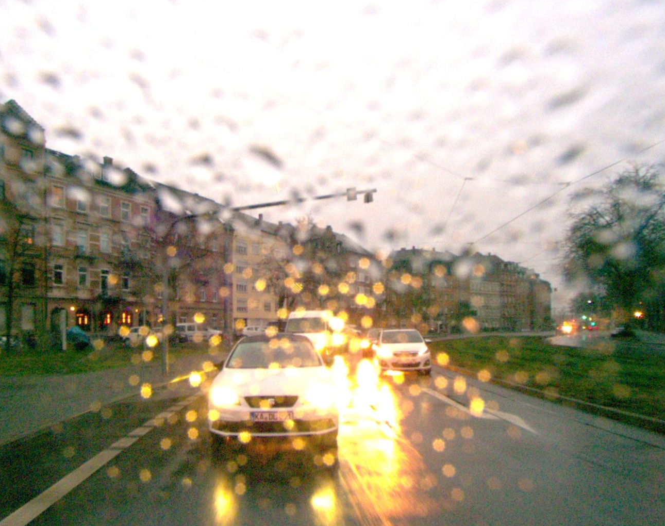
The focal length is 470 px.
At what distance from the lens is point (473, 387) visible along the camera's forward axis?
12424 mm

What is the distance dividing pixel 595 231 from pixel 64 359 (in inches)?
2269

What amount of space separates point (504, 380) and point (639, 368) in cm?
628

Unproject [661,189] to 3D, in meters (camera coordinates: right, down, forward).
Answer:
(30.24, -6.33, 51.77)

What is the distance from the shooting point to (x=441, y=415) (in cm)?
864

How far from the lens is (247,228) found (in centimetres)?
6988

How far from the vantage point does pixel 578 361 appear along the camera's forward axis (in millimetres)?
19770

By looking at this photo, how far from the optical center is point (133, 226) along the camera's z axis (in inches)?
1921

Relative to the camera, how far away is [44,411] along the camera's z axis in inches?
327

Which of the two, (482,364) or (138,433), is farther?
(482,364)

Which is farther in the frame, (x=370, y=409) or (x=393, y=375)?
(x=393, y=375)

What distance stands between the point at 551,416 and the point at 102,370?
48.0 feet

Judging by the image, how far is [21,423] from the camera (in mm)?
7282

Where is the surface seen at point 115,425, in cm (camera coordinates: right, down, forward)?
(-393, 288, 761)

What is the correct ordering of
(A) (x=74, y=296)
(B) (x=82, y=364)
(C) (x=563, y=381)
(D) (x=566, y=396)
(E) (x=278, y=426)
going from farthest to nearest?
(A) (x=74, y=296)
(B) (x=82, y=364)
(C) (x=563, y=381)
(D) (x=566, y=396)
(E) (x=278, y=426)

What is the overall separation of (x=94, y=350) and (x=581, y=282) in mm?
67268

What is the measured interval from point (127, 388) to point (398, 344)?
8.58 metres

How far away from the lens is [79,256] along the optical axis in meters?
41.9

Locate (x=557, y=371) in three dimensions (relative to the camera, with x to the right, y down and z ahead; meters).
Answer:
(7.03, 3.58, 16.17)

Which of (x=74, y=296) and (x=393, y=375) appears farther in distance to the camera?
(x=74, y=296)

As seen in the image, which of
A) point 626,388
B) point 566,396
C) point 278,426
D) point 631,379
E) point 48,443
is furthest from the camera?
point 631,379

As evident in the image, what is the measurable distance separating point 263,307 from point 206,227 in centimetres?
1601

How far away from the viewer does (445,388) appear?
12310mm
